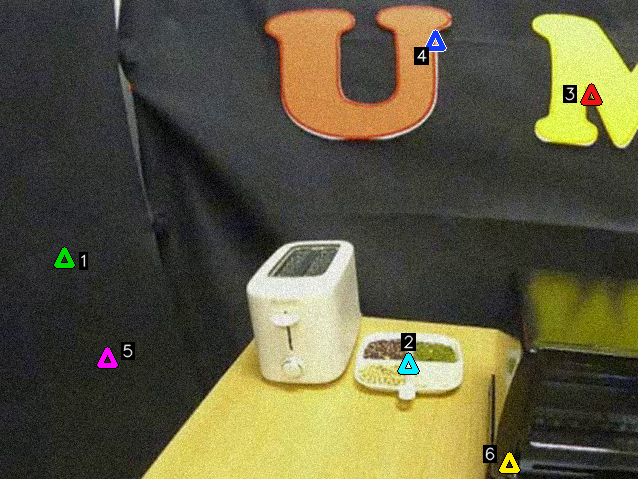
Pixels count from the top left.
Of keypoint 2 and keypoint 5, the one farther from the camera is keypoint 5.
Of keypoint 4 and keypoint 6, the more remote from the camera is keypoint 4.
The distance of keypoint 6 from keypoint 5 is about 26.8 inches.
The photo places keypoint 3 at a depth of 29.3 inches.
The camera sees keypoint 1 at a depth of 29.0 inches.
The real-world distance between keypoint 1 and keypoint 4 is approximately 27.7 inches.
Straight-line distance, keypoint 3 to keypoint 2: 23.3 inches.
